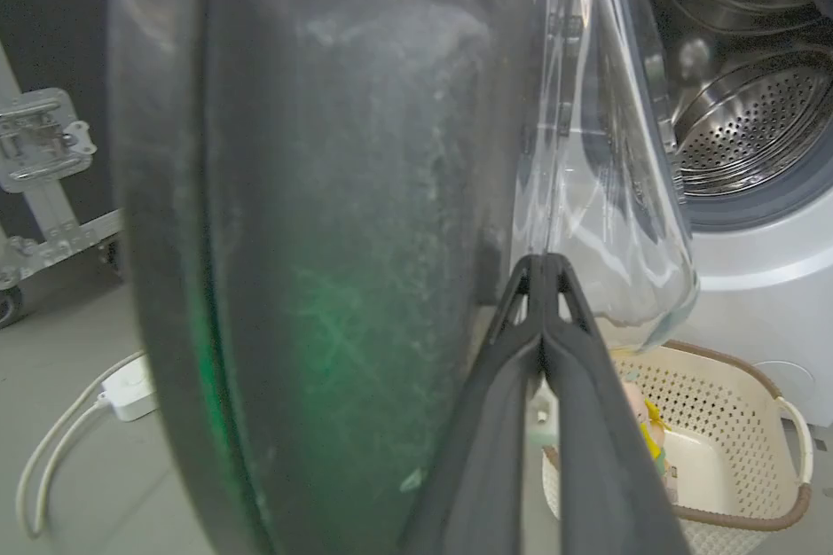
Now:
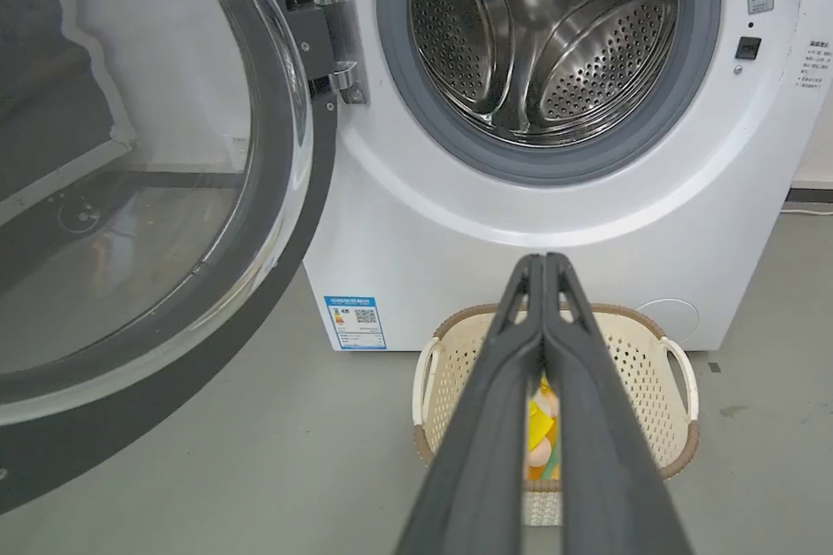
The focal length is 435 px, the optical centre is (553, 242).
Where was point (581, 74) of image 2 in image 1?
[721, 131]
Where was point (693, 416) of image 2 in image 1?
[805, 479]
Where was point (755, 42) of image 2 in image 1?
out of view
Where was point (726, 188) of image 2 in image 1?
out of view
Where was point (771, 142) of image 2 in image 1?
out of view
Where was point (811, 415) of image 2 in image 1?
out of view
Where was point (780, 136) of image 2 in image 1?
out of view
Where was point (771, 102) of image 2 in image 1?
out of view
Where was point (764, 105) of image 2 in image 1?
out of view
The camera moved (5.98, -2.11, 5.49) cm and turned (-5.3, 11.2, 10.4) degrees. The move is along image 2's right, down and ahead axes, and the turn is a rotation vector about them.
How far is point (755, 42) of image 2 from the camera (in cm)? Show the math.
Match in image 1: out of view, so can't triangulate
Estimated depth ≈ 44.3 cm
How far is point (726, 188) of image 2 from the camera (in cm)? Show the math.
Match in image 1: out of view, so can't triangulate
Estimated depth ≈ 52.0 cm
